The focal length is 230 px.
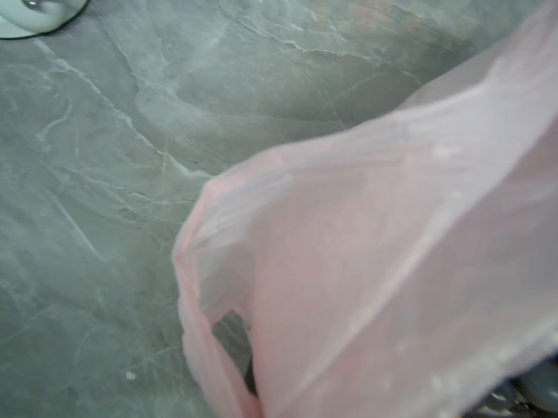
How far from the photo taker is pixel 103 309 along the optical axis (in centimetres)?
14.0

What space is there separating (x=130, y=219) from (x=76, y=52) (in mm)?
159

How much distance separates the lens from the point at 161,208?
16.3 cm

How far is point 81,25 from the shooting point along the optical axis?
0.690ft

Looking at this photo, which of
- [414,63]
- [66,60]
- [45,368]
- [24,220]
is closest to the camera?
[45,368]

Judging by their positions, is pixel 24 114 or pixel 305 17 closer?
pixel 24 114

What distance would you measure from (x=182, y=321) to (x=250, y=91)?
0.176 metres

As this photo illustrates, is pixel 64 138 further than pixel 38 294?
Yes

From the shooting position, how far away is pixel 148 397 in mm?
128

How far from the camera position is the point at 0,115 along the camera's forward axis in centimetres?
17.4

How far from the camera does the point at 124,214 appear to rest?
15.9 cm

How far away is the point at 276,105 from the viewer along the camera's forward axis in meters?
0.203

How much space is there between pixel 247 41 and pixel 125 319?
0.237 m

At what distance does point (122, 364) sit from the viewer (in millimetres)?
132

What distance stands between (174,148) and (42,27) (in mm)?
146

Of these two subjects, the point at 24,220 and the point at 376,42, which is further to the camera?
the point at 376,42

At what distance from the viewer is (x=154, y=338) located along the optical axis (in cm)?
13.8

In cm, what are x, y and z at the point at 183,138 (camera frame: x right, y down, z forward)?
(-7.6, -5.2, 18.3)

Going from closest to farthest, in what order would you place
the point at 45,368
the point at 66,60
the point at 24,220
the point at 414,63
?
the point at 45,368
the point at 24,220
the point at 66,60
the point at 414,63

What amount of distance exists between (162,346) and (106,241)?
0.074 meters

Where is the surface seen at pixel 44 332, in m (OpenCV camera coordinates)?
(-0.138, 0.068, 0.133)

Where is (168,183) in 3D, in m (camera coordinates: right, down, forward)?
(-0.081, -0.018, 0.170)

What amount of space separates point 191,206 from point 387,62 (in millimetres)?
226
